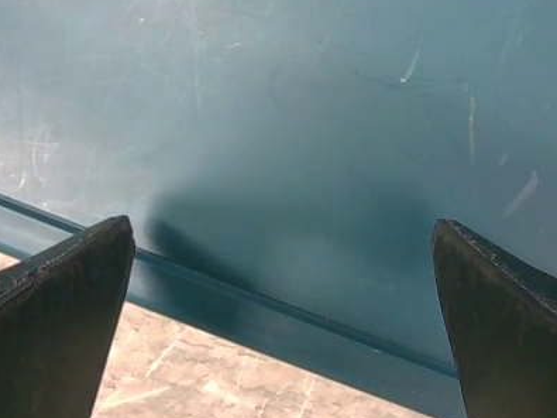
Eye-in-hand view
- Tell me: pixel column 17, row 326 or pixel column 99, row 7, which is nearer the camera?
- pixel column 17, row 326
- Let me know the depth of pixel column 164, row 239. Use cm. Roughly is fine.
- 17cm
- Could you estimate how far pixel column 189, row 311 is from the camera in cm? Roughly is fine.
- 17cm
- Is pixel column 471, row 259 nearer to the camera than pixel column 408, row 55, or the other way round?
- pixel column 471, row 259
- What's the depth to pixel column 530, row 362 in cm? Roughly is fine.
- 9cm
- How far do you reckon pixel column 164, row 239 is from pixel column 471, row 259 in cm? Roughly is fine.
- 9cm
